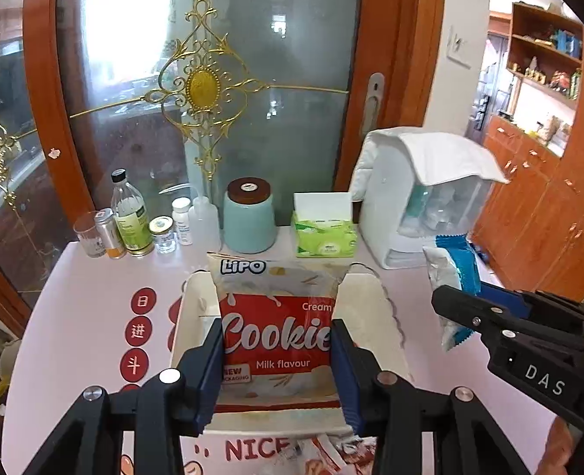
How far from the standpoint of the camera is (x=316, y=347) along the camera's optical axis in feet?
0.345

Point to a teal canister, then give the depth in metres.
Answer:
(250, 216), 0.501 metres

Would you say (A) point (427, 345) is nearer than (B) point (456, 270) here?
No

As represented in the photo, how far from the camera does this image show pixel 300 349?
102mm

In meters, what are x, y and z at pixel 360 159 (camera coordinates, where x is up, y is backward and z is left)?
(0.159, -0.518, -0.140)

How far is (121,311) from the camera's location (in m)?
0.414

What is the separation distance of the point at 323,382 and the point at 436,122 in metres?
0.638

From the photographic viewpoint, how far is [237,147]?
53.5 centimetres

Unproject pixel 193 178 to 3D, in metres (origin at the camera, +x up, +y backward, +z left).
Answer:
(0.133, -0.551, 0.213)

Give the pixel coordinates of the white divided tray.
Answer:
[372,312]

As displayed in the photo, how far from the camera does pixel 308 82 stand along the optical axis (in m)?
0.469

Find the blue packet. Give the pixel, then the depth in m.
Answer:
[455, 277], 0.143 m

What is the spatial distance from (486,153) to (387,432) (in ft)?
1.980

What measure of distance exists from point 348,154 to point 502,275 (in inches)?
72.21

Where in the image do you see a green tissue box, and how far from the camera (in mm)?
(324,234), 540 mm

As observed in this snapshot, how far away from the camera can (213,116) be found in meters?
0.472

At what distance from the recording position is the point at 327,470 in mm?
240

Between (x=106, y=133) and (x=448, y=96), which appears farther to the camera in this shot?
(x=448, y=96)

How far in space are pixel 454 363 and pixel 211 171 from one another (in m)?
0.629

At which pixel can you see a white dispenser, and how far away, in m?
(420, 195), 0.453 m

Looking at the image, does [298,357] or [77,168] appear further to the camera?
[77,168]

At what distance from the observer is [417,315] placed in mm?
474
